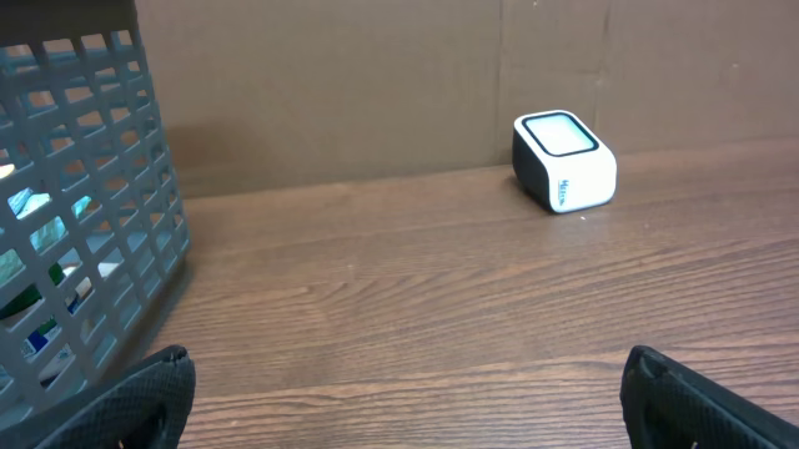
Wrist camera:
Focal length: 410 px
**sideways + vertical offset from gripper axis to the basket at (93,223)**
You'd move 206 mm left and 45 mm down.

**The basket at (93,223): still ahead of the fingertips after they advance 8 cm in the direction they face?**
Yes

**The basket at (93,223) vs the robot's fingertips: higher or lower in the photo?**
The basket at (93,223) is higher in the photo.

